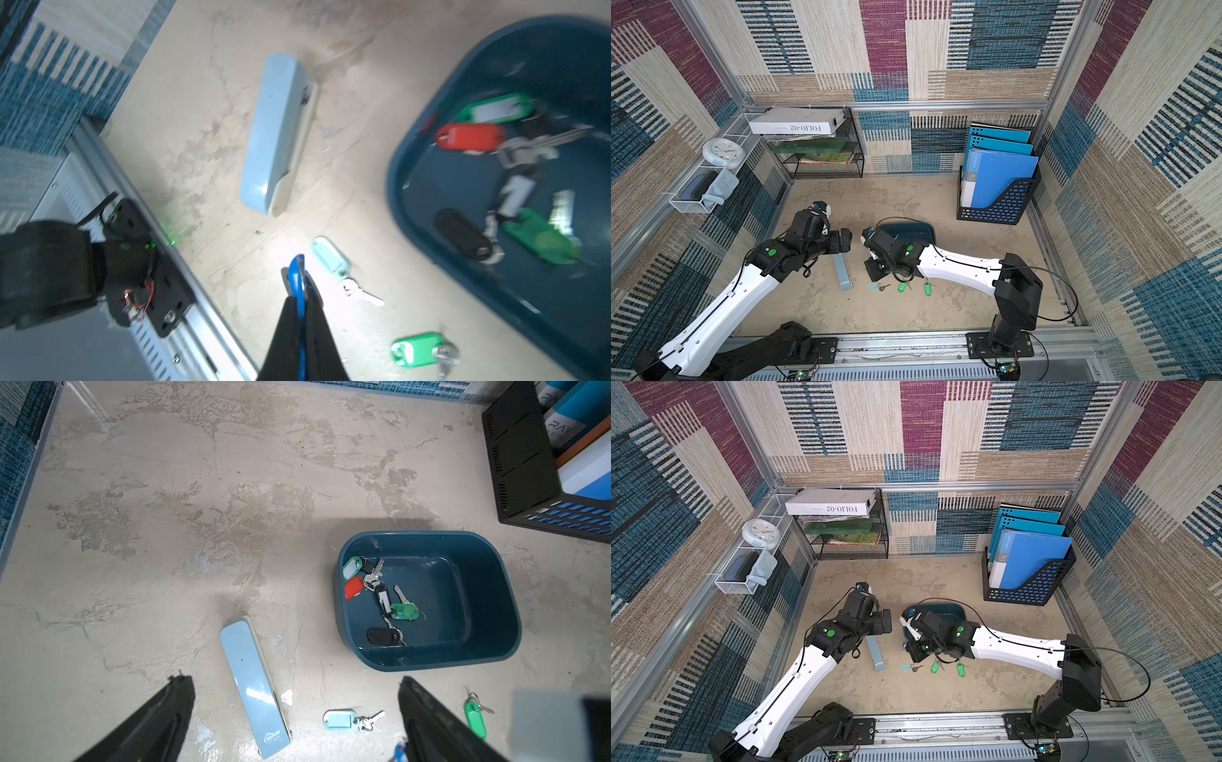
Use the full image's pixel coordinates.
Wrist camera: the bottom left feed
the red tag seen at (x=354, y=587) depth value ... 33 centimetres
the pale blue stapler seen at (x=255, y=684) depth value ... 23 centimetres
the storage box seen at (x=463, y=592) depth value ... 35 centimetres
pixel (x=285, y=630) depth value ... 30 centimetres
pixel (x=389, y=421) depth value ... 43 centimetres
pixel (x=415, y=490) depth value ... 40 centimetres
